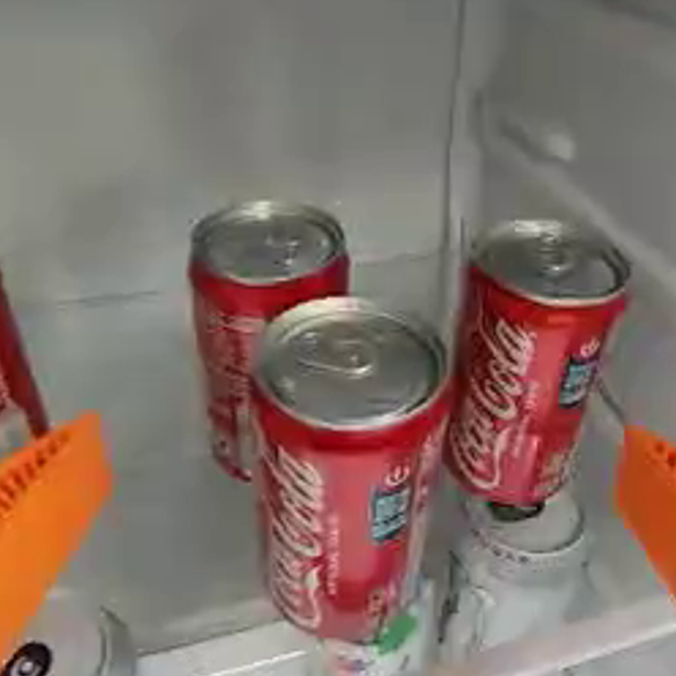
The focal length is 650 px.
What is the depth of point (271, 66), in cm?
37.7
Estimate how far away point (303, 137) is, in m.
0.403
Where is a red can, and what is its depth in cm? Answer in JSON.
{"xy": [549, 282], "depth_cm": 22.0}
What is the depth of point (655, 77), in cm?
25.6
